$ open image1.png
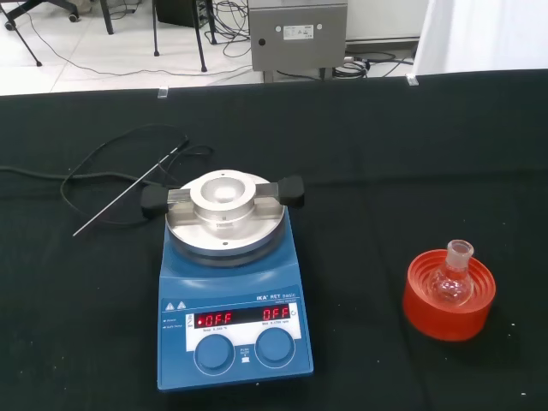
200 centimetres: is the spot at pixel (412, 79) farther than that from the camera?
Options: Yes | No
No
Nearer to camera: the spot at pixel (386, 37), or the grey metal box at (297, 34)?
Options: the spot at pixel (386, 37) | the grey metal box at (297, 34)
the grey metal box at (297, 34)
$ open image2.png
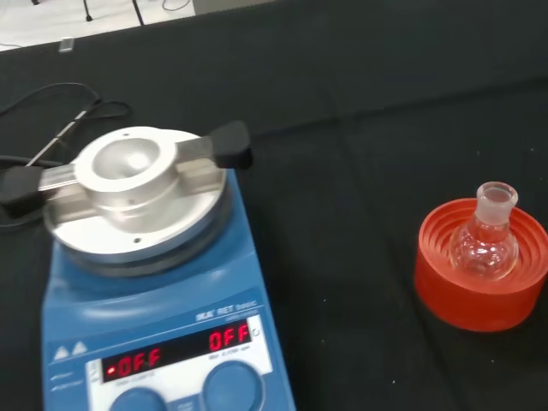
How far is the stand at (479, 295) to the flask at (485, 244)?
4 centimetres
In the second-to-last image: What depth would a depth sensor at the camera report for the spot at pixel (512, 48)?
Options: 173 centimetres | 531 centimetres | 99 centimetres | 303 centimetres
173 centimetres
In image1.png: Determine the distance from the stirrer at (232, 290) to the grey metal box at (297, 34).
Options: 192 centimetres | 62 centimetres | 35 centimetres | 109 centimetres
192 centimetres
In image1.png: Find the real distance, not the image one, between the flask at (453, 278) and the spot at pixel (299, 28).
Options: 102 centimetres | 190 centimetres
190 centimetres
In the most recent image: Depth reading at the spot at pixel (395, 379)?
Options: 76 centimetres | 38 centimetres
38 centimetres
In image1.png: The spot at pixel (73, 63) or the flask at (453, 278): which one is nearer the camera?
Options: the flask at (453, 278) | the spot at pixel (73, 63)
the flask at (453, 278)
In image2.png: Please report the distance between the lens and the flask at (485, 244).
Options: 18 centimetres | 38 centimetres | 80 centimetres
38 centimetres
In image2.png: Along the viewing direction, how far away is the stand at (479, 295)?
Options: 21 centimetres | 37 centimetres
37 centimetres
